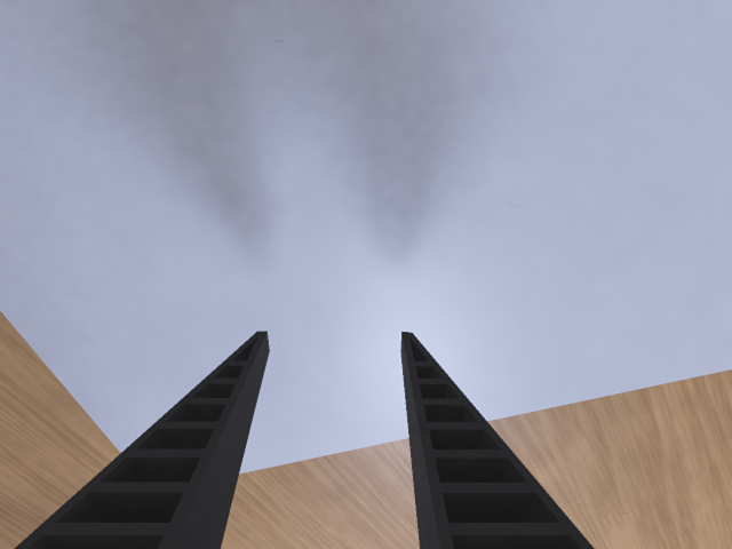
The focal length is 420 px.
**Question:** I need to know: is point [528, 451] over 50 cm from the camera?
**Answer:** nope

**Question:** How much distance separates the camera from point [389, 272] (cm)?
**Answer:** 18.2 cm

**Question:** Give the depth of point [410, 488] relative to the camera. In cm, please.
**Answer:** 24.9 cm

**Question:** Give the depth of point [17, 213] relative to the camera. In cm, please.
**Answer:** 17.2 cm

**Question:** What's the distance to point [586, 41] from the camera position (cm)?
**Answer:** 14.1 cm

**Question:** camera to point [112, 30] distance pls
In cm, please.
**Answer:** 14.1 cm

